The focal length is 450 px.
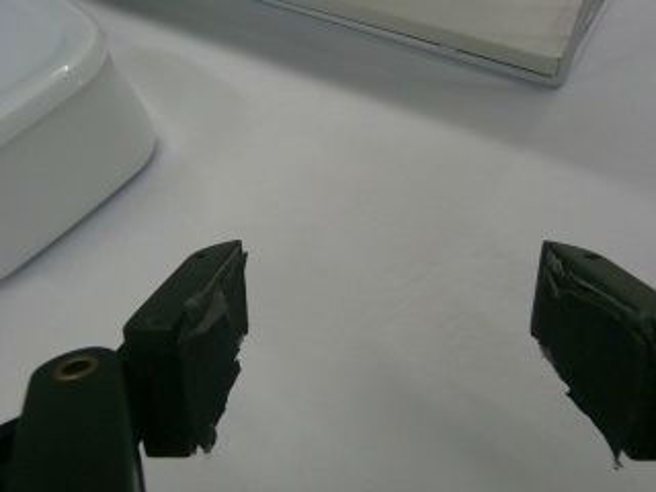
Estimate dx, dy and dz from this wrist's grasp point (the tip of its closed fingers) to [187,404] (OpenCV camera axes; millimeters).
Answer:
(-37, 18, -42)

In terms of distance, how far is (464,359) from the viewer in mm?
155

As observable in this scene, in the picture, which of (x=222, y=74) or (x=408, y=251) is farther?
(x=222, y=74)

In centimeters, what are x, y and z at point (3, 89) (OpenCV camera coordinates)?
(-12.1, -5.9, 17.2)

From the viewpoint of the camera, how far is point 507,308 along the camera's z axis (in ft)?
0.53

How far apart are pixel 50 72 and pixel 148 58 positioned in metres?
0.11

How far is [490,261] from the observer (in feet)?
0.56

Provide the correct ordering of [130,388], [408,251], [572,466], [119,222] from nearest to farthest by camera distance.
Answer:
[130,388]
[572,466]
[408,251]
[119,222]

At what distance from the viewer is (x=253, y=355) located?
0.17 metres

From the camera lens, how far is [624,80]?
208 millimetres

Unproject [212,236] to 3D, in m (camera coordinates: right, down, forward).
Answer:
(-0.051, -0.004, 0.200)

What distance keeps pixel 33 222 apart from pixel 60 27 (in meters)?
0.08

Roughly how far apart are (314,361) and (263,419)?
0.03 metres

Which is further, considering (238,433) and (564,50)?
(564,50)

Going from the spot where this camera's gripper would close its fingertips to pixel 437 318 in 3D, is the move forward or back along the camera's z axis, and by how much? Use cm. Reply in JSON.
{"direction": "forward", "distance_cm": 5.3}

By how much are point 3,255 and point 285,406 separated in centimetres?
13.9

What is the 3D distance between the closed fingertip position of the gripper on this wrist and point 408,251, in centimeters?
7.2

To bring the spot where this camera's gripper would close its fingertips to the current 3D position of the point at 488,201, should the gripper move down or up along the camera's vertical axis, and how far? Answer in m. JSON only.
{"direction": "up", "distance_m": 0.025}

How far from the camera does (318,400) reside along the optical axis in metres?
0.16

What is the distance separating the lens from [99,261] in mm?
202

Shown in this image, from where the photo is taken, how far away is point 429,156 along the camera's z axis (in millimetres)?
203

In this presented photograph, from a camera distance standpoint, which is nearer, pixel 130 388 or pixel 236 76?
pixel 130 388

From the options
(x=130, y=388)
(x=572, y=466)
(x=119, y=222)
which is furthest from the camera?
(x=119, y=222)

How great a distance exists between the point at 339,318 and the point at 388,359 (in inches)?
0.97

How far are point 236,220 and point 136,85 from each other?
12.3 cm

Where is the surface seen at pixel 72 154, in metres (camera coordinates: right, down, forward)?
(-0.106, -0.038, 0.190)

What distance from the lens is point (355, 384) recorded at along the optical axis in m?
0.16
